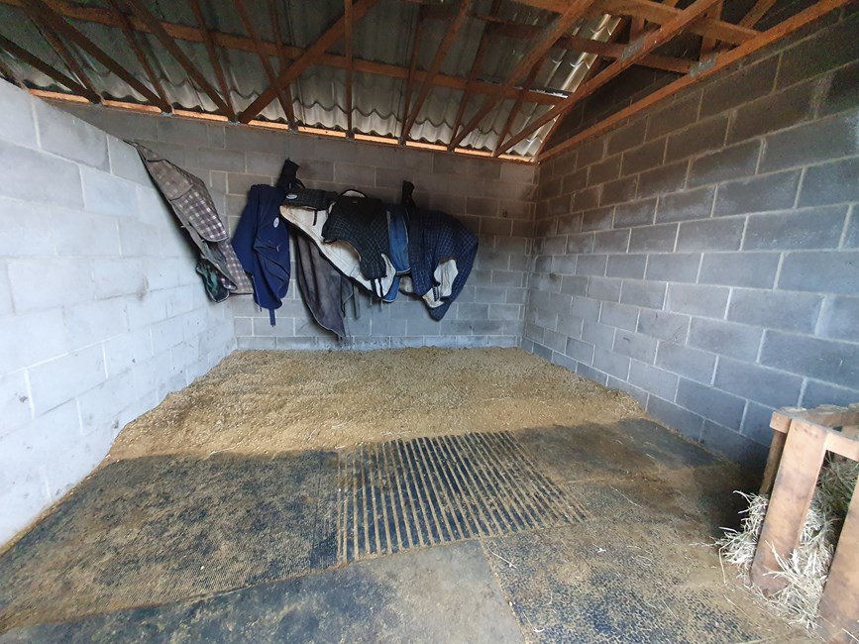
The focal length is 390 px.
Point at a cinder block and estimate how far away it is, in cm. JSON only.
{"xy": [796, 229], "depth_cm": 129.0}
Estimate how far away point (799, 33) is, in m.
1.280
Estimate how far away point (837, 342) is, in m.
1.203
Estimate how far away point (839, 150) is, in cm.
119.5
